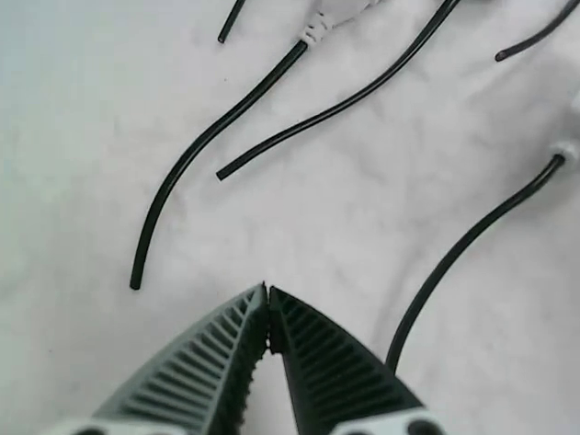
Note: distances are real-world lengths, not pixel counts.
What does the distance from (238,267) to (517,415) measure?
0.10 meters

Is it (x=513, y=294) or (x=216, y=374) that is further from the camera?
(x=513, y=294)

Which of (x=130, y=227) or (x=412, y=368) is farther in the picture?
(x=130, y=227)

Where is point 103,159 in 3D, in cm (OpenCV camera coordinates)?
(-7.3, -2.3, 16.3)

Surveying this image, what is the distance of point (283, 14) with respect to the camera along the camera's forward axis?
0.536ft

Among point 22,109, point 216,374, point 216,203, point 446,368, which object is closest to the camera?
point 216,374

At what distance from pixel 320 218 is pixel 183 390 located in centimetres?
7.6

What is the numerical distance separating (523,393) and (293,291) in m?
0.08

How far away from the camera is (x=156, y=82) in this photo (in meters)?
0.17

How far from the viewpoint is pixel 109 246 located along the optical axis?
0.15 metres

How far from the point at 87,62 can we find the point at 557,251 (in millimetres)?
189

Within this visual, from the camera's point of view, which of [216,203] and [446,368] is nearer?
[446,368]

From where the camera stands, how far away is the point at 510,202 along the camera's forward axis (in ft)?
0.44

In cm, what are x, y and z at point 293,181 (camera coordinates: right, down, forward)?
(0.1, -1.3, 15.0)

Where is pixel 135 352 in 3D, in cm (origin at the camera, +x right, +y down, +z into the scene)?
(-5.4, 4.7, 14.5)

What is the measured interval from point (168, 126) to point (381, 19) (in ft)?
0.30

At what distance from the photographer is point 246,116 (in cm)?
15.8

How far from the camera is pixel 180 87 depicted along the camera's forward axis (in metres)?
0.16

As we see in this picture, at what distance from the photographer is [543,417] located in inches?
4.96

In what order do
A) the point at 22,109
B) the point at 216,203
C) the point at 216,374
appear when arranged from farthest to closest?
the point at 22,109 > the point at 216,203 > the point at 216,374

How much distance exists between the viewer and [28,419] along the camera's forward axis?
0.477 feet

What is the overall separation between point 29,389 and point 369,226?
0.436 ft

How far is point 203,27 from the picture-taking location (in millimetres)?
168
